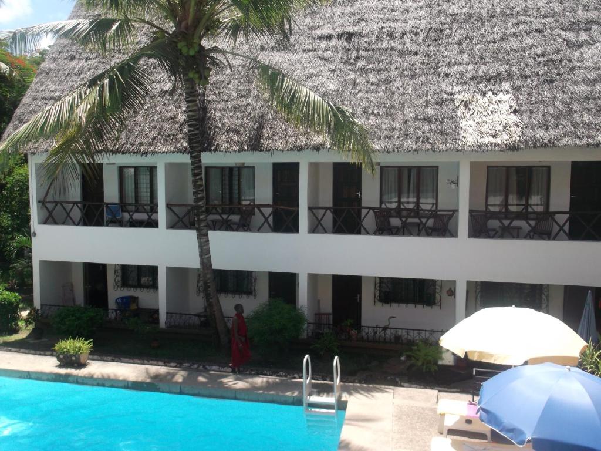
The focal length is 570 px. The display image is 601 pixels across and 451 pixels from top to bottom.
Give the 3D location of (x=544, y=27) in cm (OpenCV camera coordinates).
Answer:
(532, -432, 1253)

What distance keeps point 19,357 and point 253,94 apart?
7574 millimetres

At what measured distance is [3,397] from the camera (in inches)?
421

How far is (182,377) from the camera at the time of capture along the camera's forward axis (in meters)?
11.0

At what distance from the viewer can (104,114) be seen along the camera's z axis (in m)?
10.1

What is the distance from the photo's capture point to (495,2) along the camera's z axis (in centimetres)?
1328

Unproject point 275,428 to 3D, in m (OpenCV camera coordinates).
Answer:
(-0.41, 3.35, 9.49)

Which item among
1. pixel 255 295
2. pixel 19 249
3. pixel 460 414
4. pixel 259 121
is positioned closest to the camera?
pixel 460 414

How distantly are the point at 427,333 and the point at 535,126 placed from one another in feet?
17.2

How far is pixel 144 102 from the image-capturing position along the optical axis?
11250 mm

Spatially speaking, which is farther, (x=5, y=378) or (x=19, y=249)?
(x=19, y=249)

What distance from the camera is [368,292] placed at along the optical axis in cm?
1402

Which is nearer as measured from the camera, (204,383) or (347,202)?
(204,383)

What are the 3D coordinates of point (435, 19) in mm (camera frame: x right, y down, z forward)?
(3133, -4777, 13312)

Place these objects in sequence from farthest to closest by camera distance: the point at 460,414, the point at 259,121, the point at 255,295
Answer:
the point at 255,295 → the point at 259,121 → the point at 460,414

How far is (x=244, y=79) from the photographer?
13242 mm

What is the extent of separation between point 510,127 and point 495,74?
158 cm

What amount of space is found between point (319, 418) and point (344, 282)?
5088 millimetres

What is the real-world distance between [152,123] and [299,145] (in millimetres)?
3590

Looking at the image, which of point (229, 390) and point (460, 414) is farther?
point (229, 390)

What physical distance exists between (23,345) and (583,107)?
509 inches

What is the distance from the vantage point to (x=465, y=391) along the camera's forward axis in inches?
408

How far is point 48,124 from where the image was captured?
386 inches
